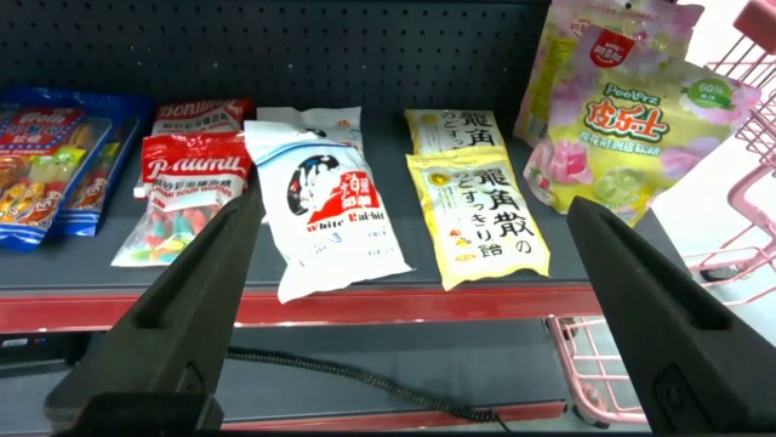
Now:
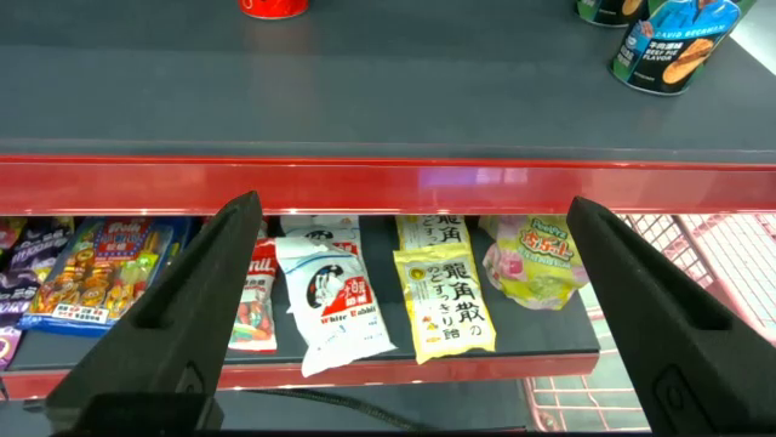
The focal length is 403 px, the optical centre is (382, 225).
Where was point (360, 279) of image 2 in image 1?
[362, 176]
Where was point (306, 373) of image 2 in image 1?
[284, 298]
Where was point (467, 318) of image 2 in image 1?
[511, 232]
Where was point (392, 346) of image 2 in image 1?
[407, 267]
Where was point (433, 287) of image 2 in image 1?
[462, 194]
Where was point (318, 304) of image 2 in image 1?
[303, 209]
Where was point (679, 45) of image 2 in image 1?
out of view
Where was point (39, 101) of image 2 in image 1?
out of view
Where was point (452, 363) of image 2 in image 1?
[492, 291]
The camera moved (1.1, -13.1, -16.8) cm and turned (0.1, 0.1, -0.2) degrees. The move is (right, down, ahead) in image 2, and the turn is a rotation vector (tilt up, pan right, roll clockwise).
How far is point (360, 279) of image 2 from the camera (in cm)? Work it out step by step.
Match in image 1: (362, 176)
Lens distortion: small
Without the rotation = (362, 176) rotated by (-0.1, -0.1, 0.2) degrees = (361, 177)
Shift in y = 177 - 279 = -102 px
Pixels from centre = 177 - 225 = -48 px
Depth = (focal length * move down - pixels from centre * move ahead) / shift = (403 * (-13.1) - (-48) * (-16.8)) / (-102) = (-5279.3 - 806.4) / (-102) = -6085.7 / (-102) = 59.7 cm
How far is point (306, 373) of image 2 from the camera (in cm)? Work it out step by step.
Match in image 1: (284, 298)
Lens distortion: small
Without the rotation = (284, 298) rotated by (-0.1, -0.1, 0.2) degrees = (283, 298)
Shift in y = 298 - 373 = -75 px
Pixels from centre = 298 - 225 = 73 px
Depth = (focal length * move down - pixels from centre * move ahead) / shift = (403 * (-13.1) - 73 * (-16.8)) / (-75) = (-5279.3 - (-1226.4)) / (-75) = -4052.9 / (-75) = 54.0 cm
